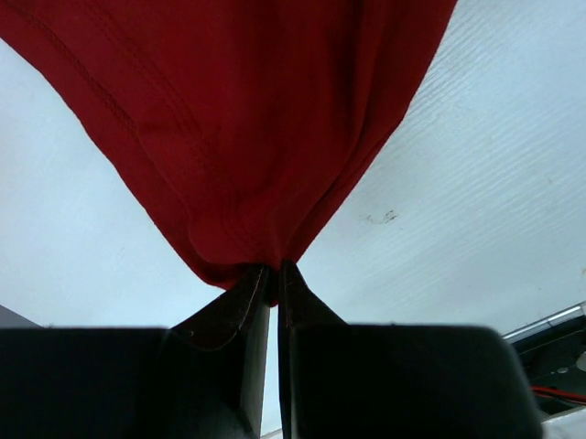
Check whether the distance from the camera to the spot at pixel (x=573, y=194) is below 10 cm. no
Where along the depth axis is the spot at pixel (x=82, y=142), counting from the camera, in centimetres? 19.9 cm
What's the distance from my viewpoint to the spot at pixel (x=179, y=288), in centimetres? 26.1 cm
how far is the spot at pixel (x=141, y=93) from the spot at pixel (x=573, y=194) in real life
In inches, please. 8.6 in
